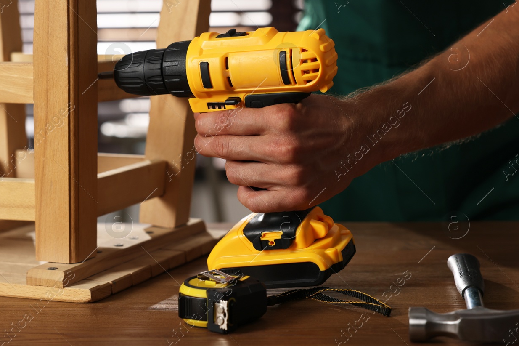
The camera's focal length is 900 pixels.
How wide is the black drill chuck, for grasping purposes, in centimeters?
My estimate is 4 centimetres.
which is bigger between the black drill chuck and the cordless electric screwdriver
That would be the cordless electric screwdriver.
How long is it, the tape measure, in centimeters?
It measures roughly 16 centimetres.
